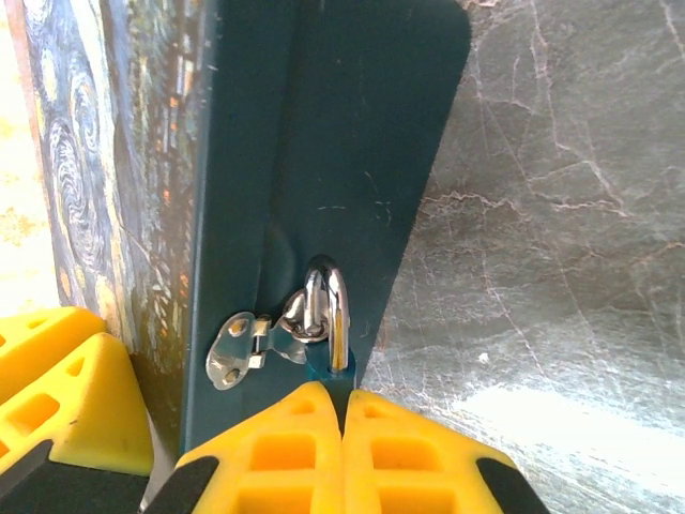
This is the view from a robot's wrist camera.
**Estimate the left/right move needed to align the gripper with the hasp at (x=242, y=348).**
Left: 2.6 centimeters.

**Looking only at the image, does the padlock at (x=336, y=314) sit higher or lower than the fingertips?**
Higher.

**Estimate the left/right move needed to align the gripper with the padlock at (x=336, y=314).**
Left: 0.3 centimeters.

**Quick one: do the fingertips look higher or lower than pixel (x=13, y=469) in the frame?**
Higher.

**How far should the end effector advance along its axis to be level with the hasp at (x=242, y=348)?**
1.3 centimeters.

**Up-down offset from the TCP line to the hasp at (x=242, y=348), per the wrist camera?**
Up: 0.7 centimeters.

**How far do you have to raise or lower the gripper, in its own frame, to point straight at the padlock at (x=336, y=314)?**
Up: 1.6 centimeters.

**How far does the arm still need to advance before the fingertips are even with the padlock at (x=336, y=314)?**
1.4 centimeters.

